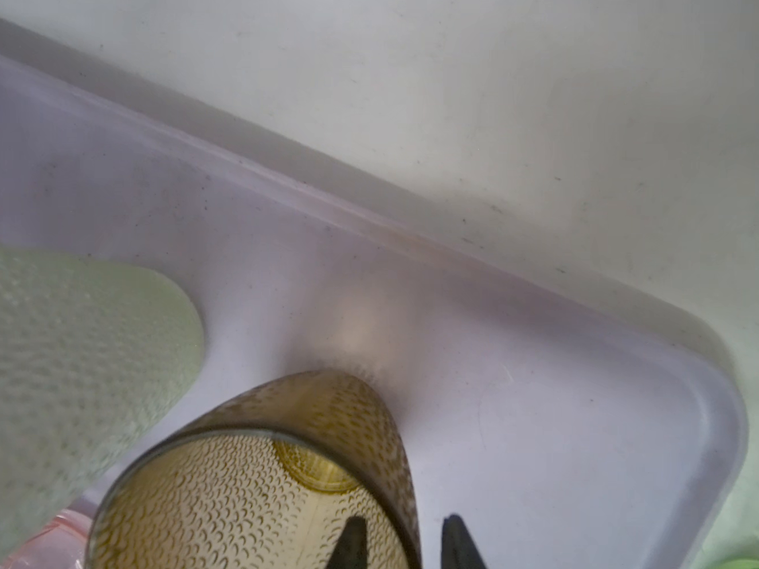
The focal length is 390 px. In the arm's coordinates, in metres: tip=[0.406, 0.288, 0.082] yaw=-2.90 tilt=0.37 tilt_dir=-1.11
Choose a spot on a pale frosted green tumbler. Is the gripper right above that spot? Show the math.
Pale frosted green tumbler: pixel (26, 357)
Spot straight below the gripper: (400, 534)
Gap right in the picture ~ -0.075 m
Gap up in the picture ~ 0.044 m
Picture right, in the arm's axes = (cos(yaw), sin(yaw)) = (cos(-2.90), sin(-2.90)) = (-0.971, -0.239)
Picture up, in the arm's axes = (-sin(yaw), cos(yaw)) = (0.239, -0.971)
Move = gap right * picture right + gap up * picture up = -0.075 * (-0.971, -0.239) + 0.044 * (0.239, -0.971) = (0.083, -0.025) m
Goal = tip + move = (0.406, 0.288) + (0.083, -0.025) = (0.489, 0.263) m
Length of the move = sqrt(0.083**2 + (-0.025)**2) = 0.087 m
Lined up (within 0.02 m)? 0.087 >= 0.02, so no
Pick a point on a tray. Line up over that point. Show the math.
Tray: pixel (572, 428)
Spot straight below the gripper: (400, 534)
Gap right in the picture ~ 0.063 m
Gap up in the picture ~ 0.001 m
Picture right, in the arm's axes = (cos(yaw), sin(yaw)) = (cos(-2.90), sin(-2.90)) = (-0.971, -0.239)
Picture up, in the arm's axes = (-sin(yaw), cos(yaw)) = (0.239, -0.971)
Move = gap right * picture right + gap up * picture up = 0.063 * (-0.971, -0.239) + 0.001 * (0.239, -0.971) = (-0.061, -0.016) m
Goal = tip + move = (0.406, 0.288) + (-0.061, -0.016) = (0.345, 0.272) m
Length of the move = sqrt((-0.061)**2 + (-0.016)**2) = 0.063 m
Lined up before the move (within 0.02 m)? 0.063 >= 0.02, so no
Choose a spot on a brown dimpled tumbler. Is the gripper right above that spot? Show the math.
Brown dimpled tumbler: pixel (220, 519)
Spot straight below the gripper: (400, 534)
Gap right in the picture ~ -0.059 m
Gap up in the picture ~ -0.013 m (measured in the arm's xy plane; from this camera angle, the point appears above the landing spot)
Picture right, in the arm's axes = (cos(yaw), sin(yaw)) = (cos(-2.90), sin(-2.90)) = (-0.971, -0.239)
Picture up, in the arm's axes = (-sin(yaw), cos(yaw)) = (0.239, -0.971)
Move = gap right * picture right + gap up * picture up = -0.059 * (-0.971, -0.239) + (-0.013) * (0.239, -0.971) = (0.054, 0.027) m
Goal = tip + move = (0.406, 0.288) + (0.054, 0.027) = (0.460, 0.315) m
Length of the move = sqrt(0.054**2 + 0.027**2) = 0.060 m
Lined up (within 0.02 m)? 0.060 >= 0.02, so no
